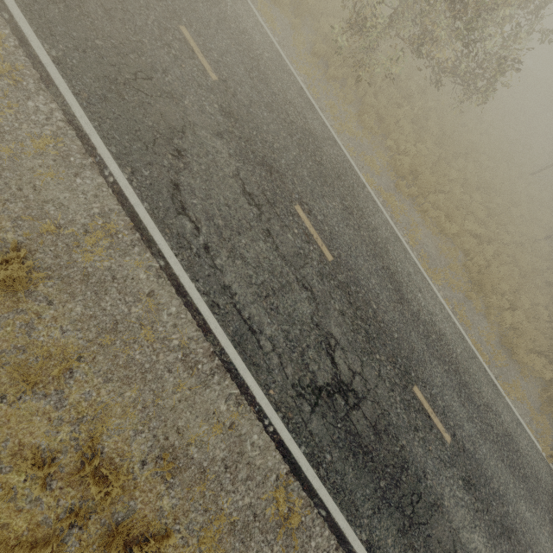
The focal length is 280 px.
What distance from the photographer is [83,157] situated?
17.9ft

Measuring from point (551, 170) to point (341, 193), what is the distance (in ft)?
85.6

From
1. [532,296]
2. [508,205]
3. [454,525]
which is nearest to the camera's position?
[454,525]

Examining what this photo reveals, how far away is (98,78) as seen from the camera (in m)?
5.98

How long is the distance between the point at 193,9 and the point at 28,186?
7232mm

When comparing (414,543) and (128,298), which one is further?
(414,543)

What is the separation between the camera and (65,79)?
18.6ft

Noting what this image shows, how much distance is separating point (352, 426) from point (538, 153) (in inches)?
1149

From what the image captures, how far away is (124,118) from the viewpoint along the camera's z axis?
5.98 meters

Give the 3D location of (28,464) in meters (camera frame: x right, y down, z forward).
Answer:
(-3.22, 2.43, 3.58)

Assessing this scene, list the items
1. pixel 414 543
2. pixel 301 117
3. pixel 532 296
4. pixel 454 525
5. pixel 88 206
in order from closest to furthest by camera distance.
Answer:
pixel 88 206
pixel 414 543
pixel 454 525
pixel 301 117
pixel 532 296

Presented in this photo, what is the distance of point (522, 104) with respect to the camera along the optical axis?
26.0 meters

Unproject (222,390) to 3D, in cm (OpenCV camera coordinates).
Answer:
(-104, 221, 535)

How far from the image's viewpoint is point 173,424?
4809 millimetres

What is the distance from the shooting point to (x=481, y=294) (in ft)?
36.2

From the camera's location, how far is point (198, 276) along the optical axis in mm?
5684

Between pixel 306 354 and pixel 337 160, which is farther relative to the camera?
pixel 337 160

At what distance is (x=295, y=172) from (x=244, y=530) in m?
8.11

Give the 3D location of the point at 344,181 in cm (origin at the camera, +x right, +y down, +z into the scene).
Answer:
(221, -308, 899)

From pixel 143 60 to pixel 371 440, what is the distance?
1046 cm

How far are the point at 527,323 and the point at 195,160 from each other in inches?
583

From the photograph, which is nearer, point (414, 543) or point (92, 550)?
point (92, 550)

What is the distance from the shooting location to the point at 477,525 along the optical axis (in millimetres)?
7012
